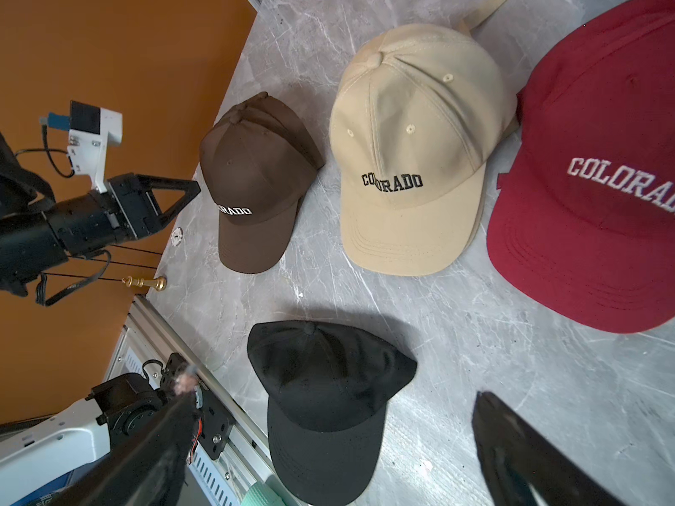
1. How far from the camera would you say the spot at <525, 160> is?
28.6 cm
2. Less than 10 cm from the camera: is that where the spot at <79, 224> is?
no
3. Which has the larger depth value, the spot at <419, 29> or the spot at <400, 243>?
the spot at <400, 243>
4. Checking: how far is the spot at <516, 209> from my camera right now?
28.4 cm
5. Distance between the spot at <574, 300> and the spot at <400, 243> please
16.7 cm
6. The spot at <574, 300> — depth?
24.6 cm
